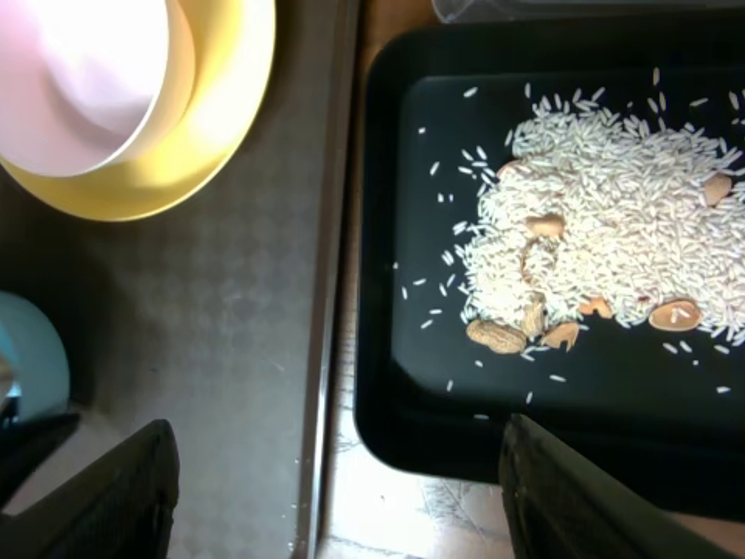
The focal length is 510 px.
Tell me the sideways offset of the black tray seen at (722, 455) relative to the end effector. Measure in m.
Something like 0.175 m right.

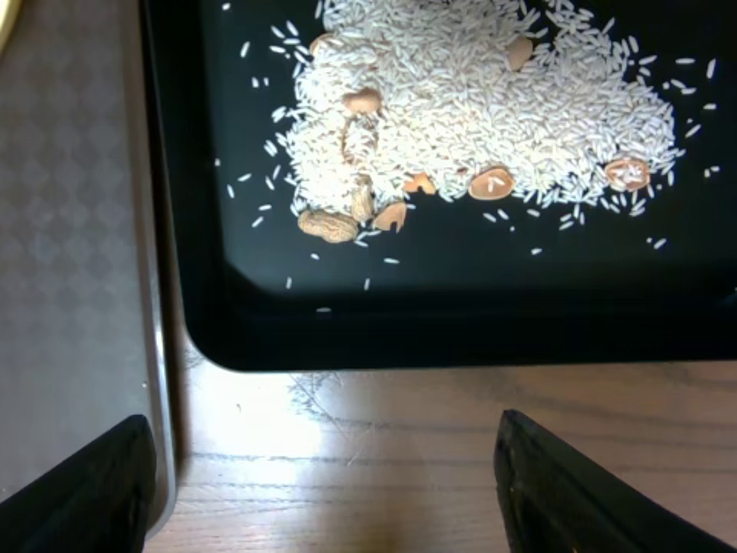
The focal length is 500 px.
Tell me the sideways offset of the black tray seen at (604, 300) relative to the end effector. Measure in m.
Something like 0.138 m right.

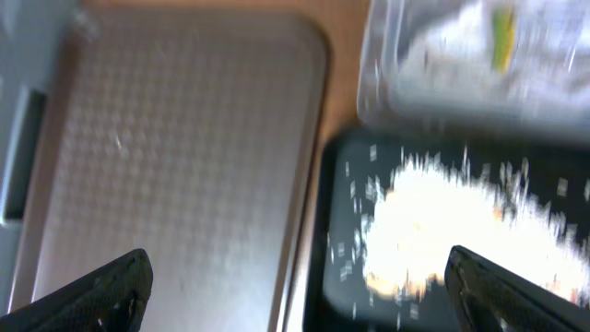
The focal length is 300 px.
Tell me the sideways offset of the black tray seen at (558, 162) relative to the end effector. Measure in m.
Something like 0.210 m right.

